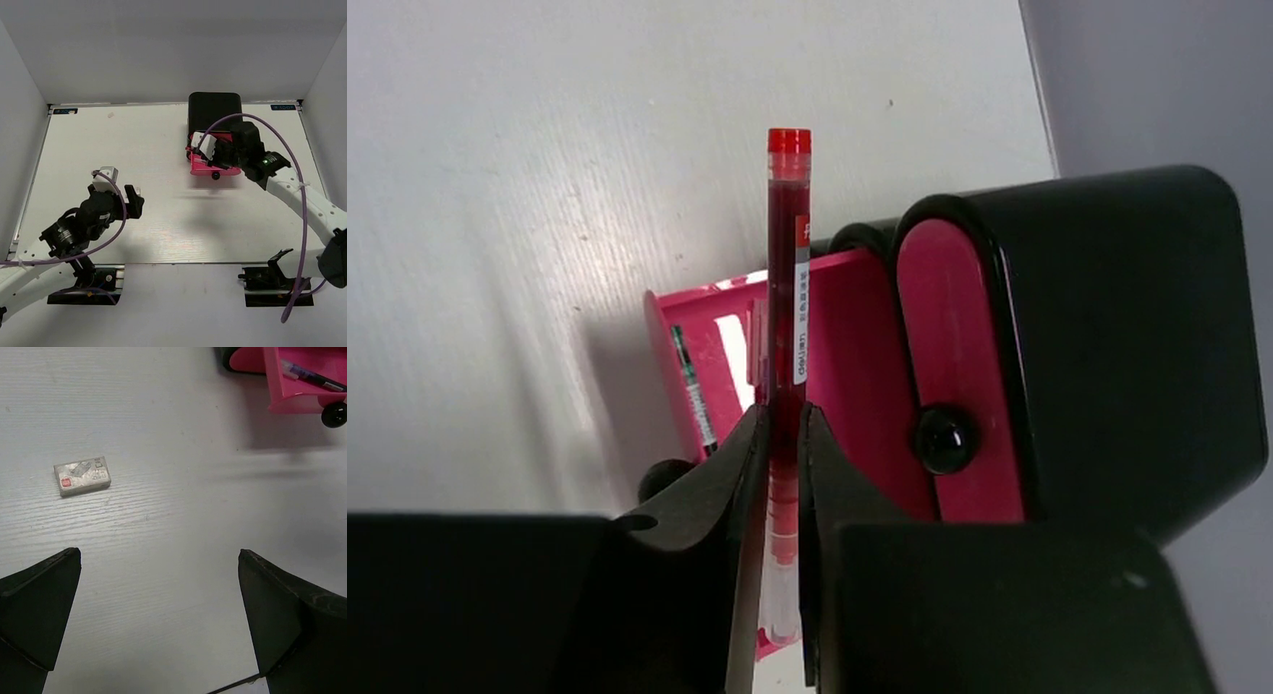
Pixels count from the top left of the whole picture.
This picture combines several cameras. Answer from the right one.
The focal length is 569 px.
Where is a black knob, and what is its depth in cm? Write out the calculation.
Position in the image: (939, 437)
Edge pixels: (946, 405), (946, 473)
Size in pixels = 473 - 405 = 68 px
True size ≈ 2.8 cm
Distance from the camera = focal length × true size / size in pixels = 569 × 2.8 / 68 = 23.4 cm
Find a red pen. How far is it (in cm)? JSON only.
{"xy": [784, 289], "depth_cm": 12.9}
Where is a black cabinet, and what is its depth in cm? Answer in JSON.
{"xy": [1114, 333], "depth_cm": 24.5}
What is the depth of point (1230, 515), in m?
0.50
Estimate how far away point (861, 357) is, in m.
0.30
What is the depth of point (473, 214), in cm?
28.3
